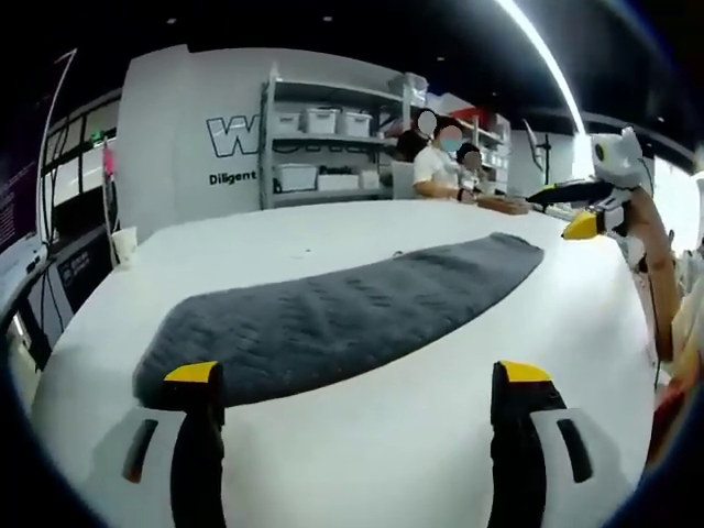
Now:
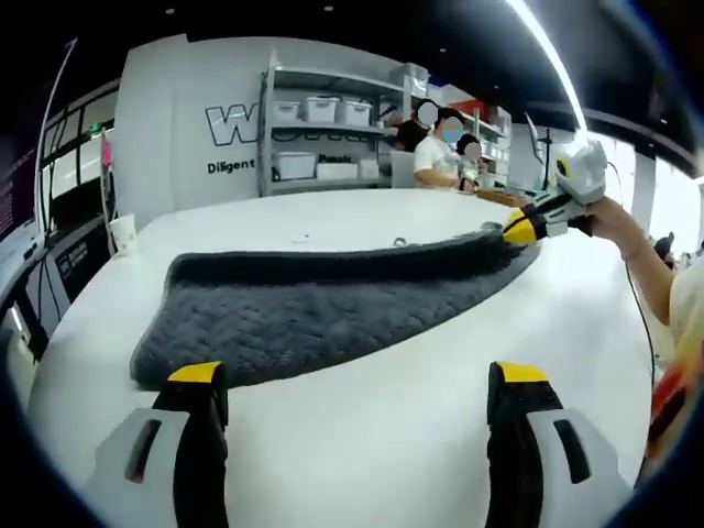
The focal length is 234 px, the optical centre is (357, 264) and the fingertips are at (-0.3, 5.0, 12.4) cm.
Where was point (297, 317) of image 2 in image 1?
[297, 335]
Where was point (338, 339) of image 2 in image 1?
[338, 357]
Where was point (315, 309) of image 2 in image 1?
[315, 327]
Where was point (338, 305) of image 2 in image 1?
[338, 323]
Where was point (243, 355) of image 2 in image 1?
[244, 374]
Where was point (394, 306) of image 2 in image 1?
[394, 322]
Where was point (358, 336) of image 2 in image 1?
[358, 353]
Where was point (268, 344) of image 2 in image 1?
[269, 363]
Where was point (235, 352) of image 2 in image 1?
[236, 370]
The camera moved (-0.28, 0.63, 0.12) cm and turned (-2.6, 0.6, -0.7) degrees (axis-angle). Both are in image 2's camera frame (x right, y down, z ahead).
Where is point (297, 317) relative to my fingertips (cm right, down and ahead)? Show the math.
Same point in image 1: (297, 335)
Lens distortion: small
Without the rotation = (297, 335) rotated by (2.6, -0.6, 0.7) degrees = (294, 323)
Shift in y = 323 - 317 = 6 px, too small to triangulate
Estimated depth ≈ 20.4 cm
Right of the camera ≈ -5.4 cm
Down from the camera ≈ 4.8 cm
From the fingertips = (right, down, depth) - fingertips = (-5.4, 4.8, 20.4) - (-0.3, 5.0, 12.4) = (-5.1, -0.2, 8.0) cm
Between the fingers? no
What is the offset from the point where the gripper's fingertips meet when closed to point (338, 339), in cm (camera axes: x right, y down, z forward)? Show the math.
Same point in image 1: (338, 357)
Lens distortion: small
Without the rotation = (338, 357) rotated by (2.6, -0.6, 0.7) degrees = (335, 345)
Shift in y = 345 - 339 = 6 px, too small to triangulate
Estimated depth ≈ 18.0 cm
Right of the camera ≈ -1.5 cm
Down from the camera ≈ 6.0 cm
From the fingertips = (right, down, depth) - fingertips = (-1.5, 6.0, 18.0) - (-0.3, 5.0, 12.4) = (-1.2, 1.0, 5.6) cm
Between the fingers? no
